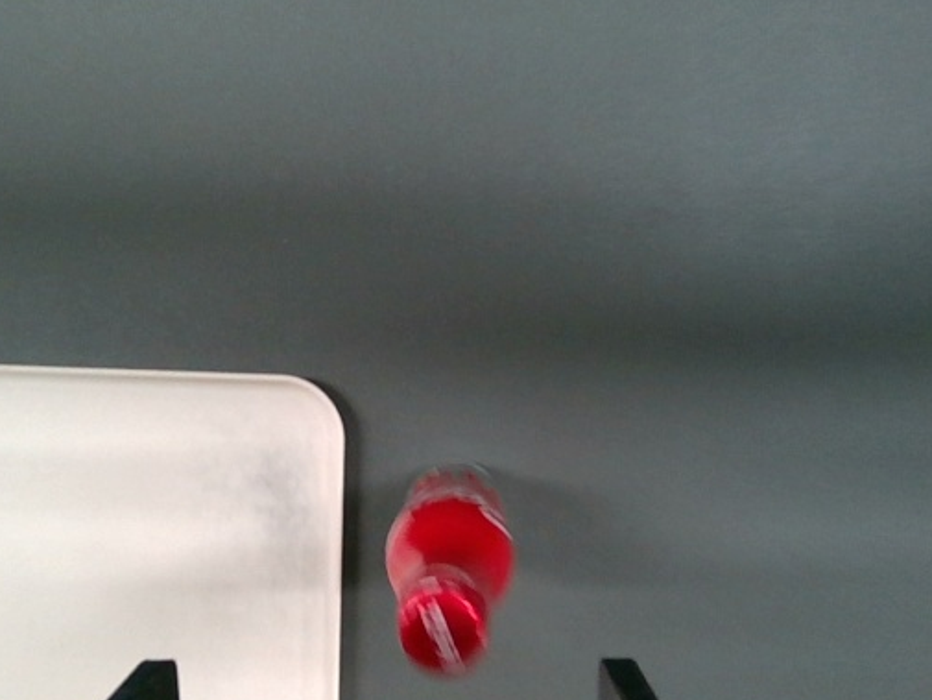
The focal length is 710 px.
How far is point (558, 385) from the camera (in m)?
0.371
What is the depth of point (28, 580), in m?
0.390
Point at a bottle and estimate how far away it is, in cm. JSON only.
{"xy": [451, 571], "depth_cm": 23.3}
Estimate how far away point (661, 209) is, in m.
0.362
